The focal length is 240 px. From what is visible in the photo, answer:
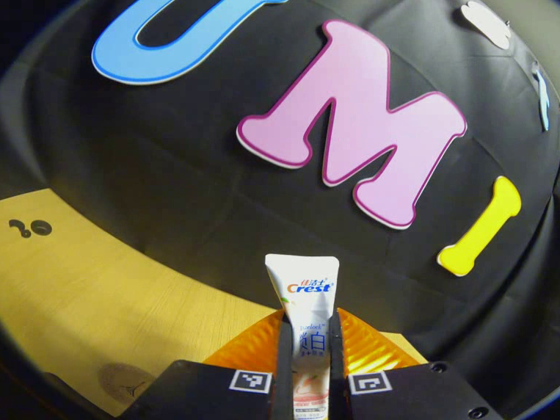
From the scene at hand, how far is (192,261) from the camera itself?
42.7cm

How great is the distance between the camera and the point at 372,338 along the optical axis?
9.4 centimetres

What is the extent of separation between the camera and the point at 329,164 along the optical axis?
35.0 cm

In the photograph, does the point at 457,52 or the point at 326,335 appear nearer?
the point at 326,335

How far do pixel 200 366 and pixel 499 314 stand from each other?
3.227 feet

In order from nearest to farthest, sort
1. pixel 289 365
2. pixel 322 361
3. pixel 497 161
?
1. pixel 289 365
2. pixel 322 361
3. pixel 497 161

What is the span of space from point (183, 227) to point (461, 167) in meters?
0.551

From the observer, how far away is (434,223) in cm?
39.9

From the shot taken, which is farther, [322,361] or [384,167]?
[384,167]

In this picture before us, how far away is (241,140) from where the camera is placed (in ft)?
1.096

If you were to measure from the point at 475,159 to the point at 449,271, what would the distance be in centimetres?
31.4

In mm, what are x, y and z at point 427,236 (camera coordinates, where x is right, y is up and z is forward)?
(297, -62, 408)

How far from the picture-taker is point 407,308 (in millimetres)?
489

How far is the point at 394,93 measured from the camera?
12.32 inches

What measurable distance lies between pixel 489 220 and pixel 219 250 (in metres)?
0.619

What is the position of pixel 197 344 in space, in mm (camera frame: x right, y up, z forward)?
(-137, -231, 293)

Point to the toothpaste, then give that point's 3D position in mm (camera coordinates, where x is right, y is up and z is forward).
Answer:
(306, 320), at (13, -70, 117)

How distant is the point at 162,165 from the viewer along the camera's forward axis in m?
0.350
